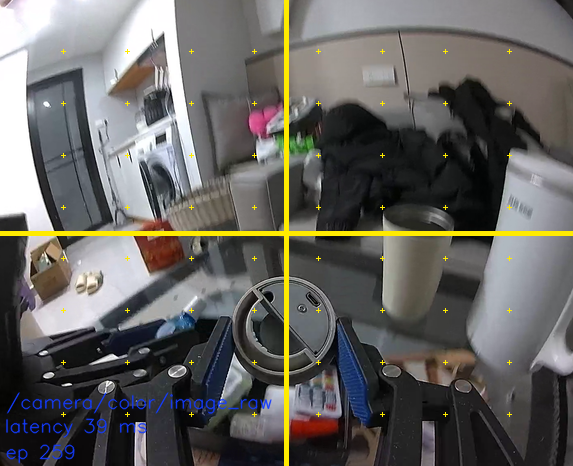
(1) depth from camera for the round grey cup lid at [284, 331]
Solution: ~113 mm.
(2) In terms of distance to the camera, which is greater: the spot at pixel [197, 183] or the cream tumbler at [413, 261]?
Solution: The spot at pixel [197, 183].
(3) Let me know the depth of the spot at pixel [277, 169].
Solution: ~867 mm.
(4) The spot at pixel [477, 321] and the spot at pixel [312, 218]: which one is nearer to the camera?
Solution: The spot at pixel [477, 321].
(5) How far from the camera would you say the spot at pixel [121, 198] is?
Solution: ~2513 mm.
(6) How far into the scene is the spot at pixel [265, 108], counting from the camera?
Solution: ~1370 mm.
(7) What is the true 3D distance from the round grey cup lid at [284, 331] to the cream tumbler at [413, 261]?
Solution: ~188 mm.
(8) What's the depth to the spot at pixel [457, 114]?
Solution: ~667 mm.
